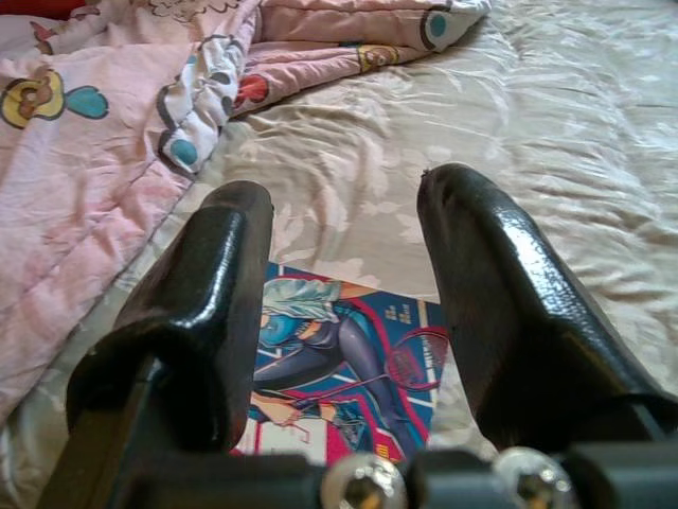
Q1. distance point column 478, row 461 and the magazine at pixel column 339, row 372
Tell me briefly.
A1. About 10.0 inches, straight-line.

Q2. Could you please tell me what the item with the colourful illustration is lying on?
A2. It is lying on a pale, patterned bed sheet or similar cloth.

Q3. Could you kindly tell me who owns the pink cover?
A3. I'm sorry, but I can't tell who owns it from the photo.

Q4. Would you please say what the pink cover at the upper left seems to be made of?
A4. It seems to be made of soft fabric.

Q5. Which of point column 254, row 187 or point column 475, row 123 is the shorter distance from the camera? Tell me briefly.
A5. Closer: point column 254, row 187

